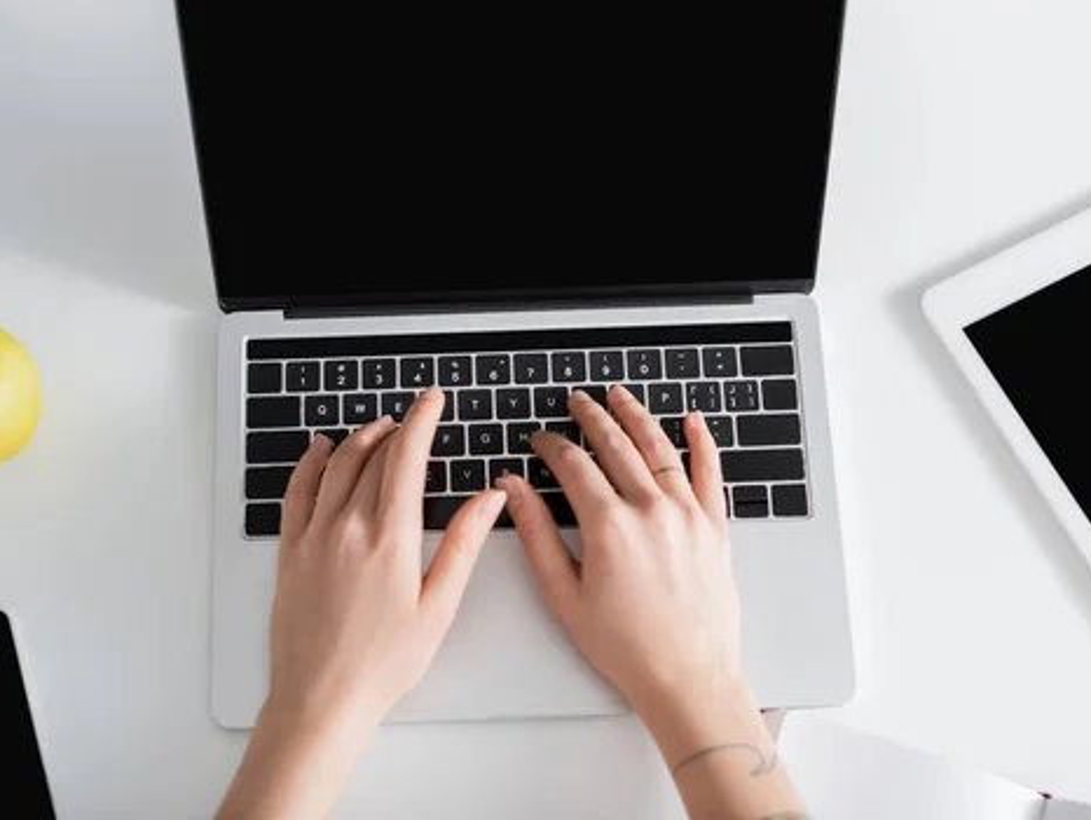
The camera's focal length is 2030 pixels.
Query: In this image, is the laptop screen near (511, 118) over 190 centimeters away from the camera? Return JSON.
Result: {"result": false}
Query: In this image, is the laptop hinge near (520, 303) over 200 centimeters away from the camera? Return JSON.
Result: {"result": false}
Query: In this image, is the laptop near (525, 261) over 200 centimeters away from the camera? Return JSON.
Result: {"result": false}
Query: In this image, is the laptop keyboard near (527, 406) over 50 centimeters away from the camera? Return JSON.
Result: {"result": true}
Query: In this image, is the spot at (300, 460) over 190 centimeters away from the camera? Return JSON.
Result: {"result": false}
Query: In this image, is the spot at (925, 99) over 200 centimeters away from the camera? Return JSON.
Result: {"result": false}
